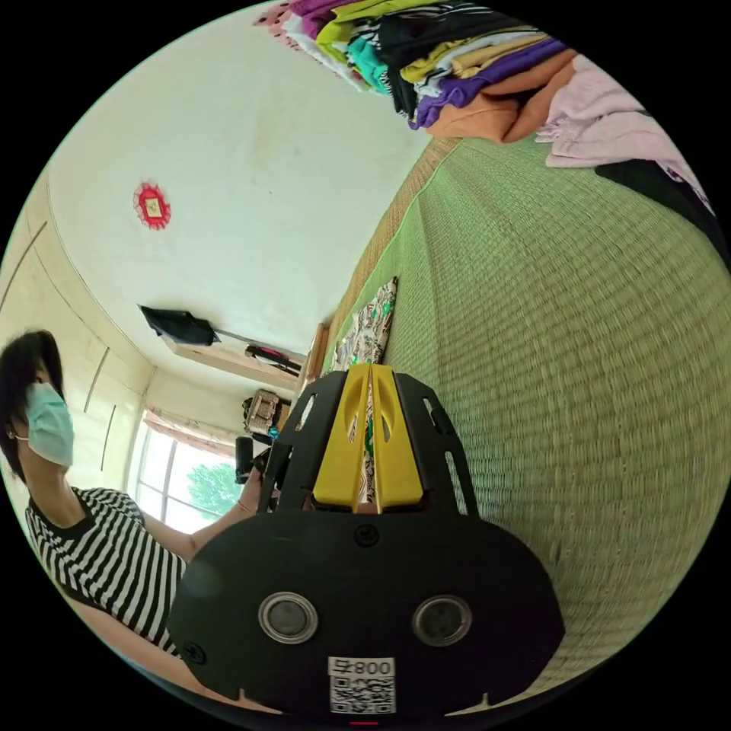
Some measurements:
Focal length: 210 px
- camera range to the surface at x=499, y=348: 15.4 cm
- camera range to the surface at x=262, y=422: 272.6 cm
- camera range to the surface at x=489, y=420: 14.5 cm
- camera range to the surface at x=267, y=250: 84.0 cm
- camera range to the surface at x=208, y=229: 68.5 cm
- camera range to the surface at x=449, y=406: 19.2 cm
